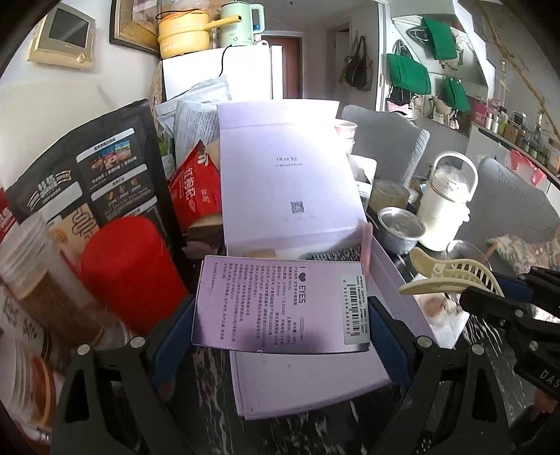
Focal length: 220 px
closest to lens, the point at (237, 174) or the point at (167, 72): point at (237, 174)
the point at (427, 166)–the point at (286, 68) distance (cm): 282.0
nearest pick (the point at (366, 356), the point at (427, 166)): point at (366, 356)
